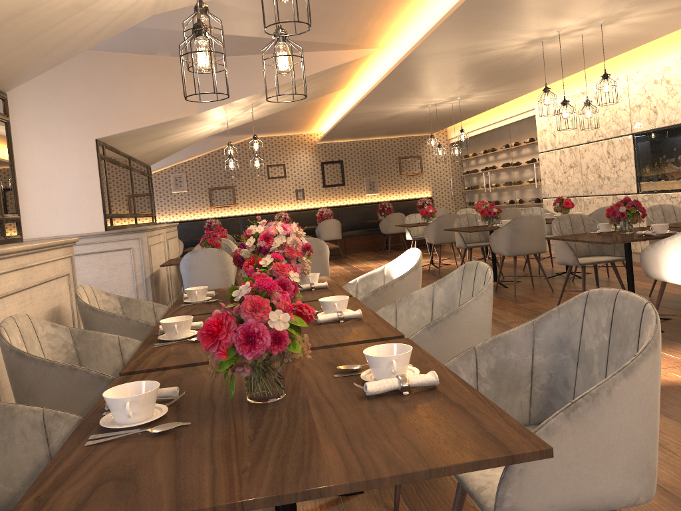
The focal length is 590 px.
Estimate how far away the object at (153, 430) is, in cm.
126.6
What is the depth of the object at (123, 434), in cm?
123.0
